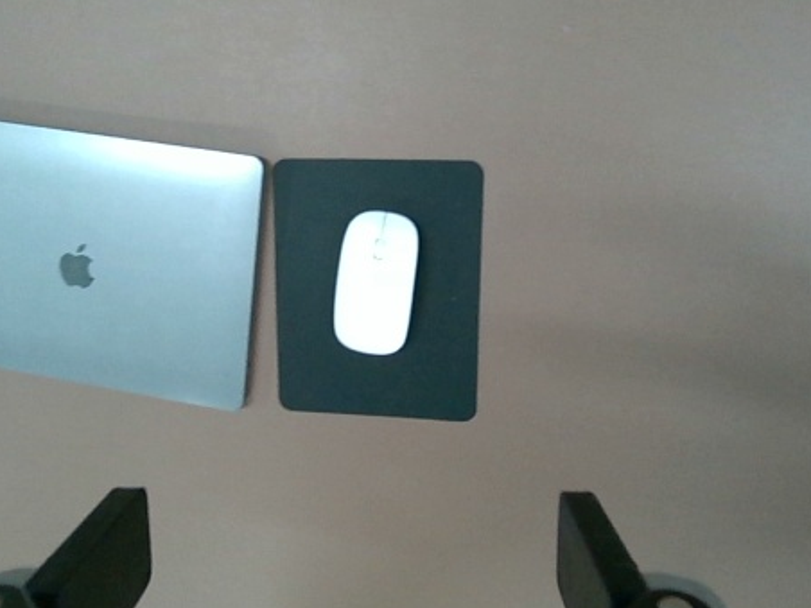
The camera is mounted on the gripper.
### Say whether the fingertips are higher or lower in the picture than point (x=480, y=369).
lower

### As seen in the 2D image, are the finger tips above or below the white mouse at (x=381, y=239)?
below

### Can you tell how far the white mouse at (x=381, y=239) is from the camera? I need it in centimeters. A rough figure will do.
52

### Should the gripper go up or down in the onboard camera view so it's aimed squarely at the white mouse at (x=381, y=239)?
up

